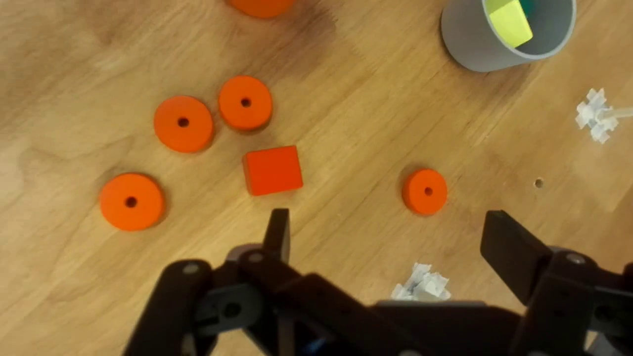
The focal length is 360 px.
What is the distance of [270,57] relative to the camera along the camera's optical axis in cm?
26.2

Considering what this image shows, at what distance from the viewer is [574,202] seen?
34.5 cm

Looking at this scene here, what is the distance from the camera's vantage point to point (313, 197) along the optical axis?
0.27 meters

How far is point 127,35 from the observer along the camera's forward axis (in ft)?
0.77

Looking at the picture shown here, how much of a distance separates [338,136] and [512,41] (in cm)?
14.7

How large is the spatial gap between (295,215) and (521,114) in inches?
8.94

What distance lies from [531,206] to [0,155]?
1.312 ft

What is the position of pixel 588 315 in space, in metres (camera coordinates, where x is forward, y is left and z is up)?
(0.084, -0.062, -0.031)

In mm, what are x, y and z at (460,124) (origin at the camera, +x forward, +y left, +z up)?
(309, -121, 48)

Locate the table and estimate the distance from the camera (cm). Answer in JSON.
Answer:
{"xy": [356, 123], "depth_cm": 28.1}

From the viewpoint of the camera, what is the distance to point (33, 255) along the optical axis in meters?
0.22

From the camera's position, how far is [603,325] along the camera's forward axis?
0.11 meters

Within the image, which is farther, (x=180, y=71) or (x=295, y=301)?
(x=180, y=71)

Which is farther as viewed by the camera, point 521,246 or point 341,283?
point 341,283

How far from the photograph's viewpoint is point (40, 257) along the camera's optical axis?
0.719 ft

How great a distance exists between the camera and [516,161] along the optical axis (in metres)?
0.33

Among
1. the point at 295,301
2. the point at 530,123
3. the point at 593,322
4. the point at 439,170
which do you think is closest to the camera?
the point at 295,301

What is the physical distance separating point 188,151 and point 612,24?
424 mm
